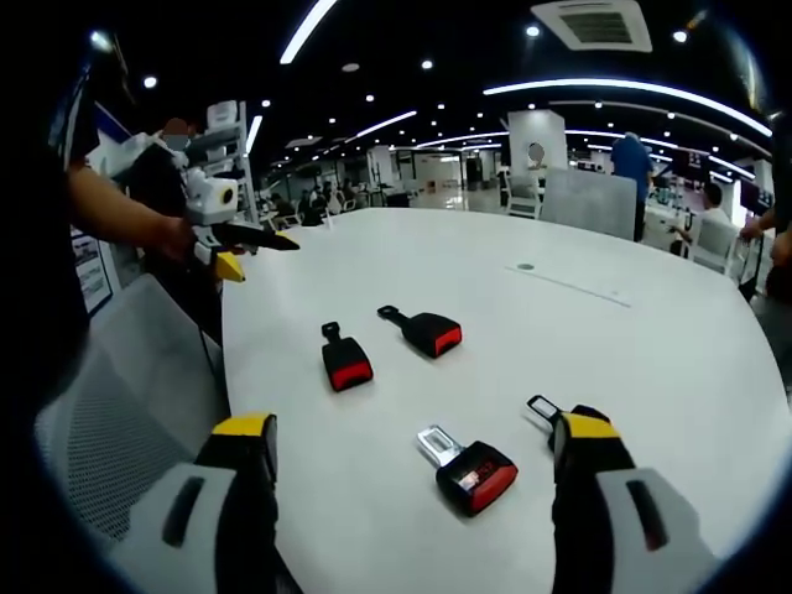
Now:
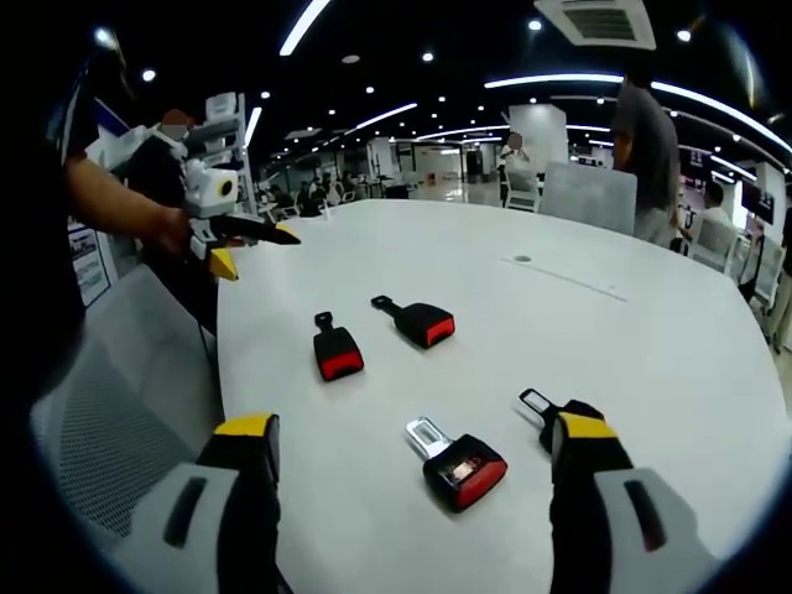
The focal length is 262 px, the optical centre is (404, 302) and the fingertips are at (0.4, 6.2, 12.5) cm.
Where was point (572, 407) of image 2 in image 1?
[577, 411]
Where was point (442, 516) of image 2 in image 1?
[455, 521]
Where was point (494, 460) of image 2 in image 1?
[505, 465]
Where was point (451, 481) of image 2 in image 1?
[464, 486]
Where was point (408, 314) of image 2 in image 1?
[416, 324]
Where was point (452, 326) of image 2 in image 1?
[459, 335]
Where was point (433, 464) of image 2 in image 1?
[446, 471]
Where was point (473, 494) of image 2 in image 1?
[485, 499]
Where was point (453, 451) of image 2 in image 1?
[465, 457]
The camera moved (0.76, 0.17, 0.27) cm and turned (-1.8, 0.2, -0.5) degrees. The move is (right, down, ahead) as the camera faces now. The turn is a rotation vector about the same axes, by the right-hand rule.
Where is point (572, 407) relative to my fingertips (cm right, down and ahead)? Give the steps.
Match in image 1: (577, 411)
Lens distortion: too large to triangulate
Depth by eye ≈ 17.8 cm
Right of the camera ≈ 14.4 cm
Down from the camera ≈ 9.0 cm
From the fingertips = (right, down, depth) - fingertips = (14.4, 9.0, 17.8) - (0.4, 6.2, 12.5) = (14.0, 2.8, 5.3) cm
Between the fingers? no
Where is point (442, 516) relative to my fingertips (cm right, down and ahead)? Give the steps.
Match in image 1: (455, 521)
Lens distortion: too large to triangulate
Depth by eye ≈ 14.0 cm
Right of the camera ≈ 2.7 cm
Down from the camera ≈ 15.4 cm
From the fingertips = (right, down, depth) - fingertips = (2.7, 15.4, 14.0) - (0.4, 6.2, 12.5) = (2.3, 9.2, 1.5) cm
Between the fingers? no
